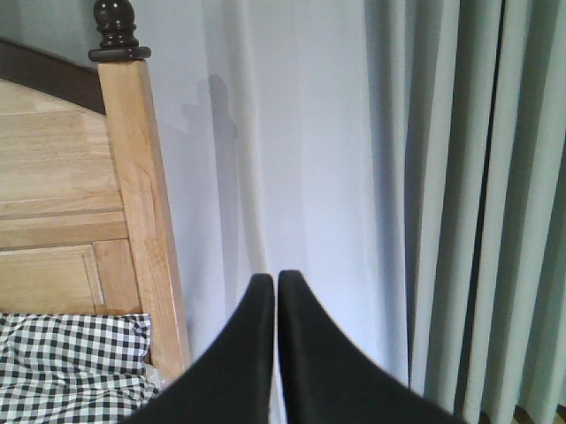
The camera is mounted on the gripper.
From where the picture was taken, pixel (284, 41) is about 0.78 m away.
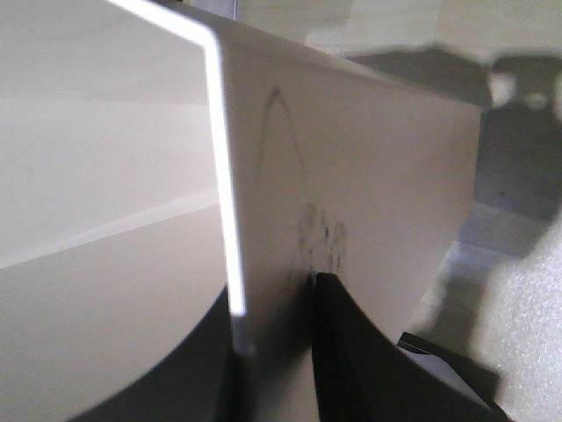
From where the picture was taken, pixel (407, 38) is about 0.74 m away.
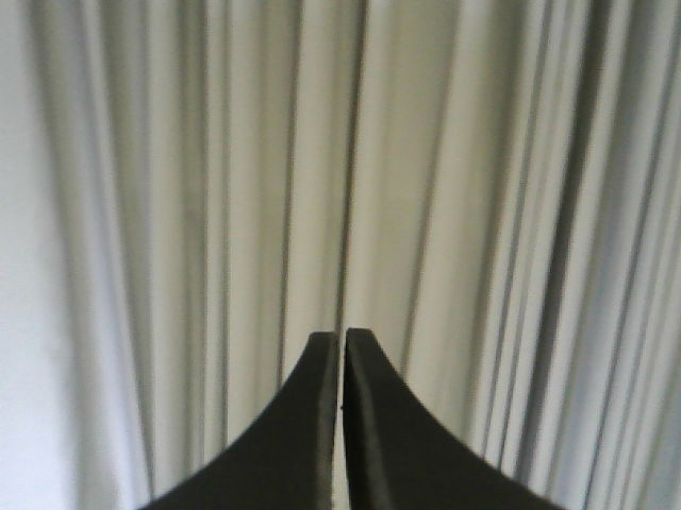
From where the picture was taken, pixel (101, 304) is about 1.00 m away.
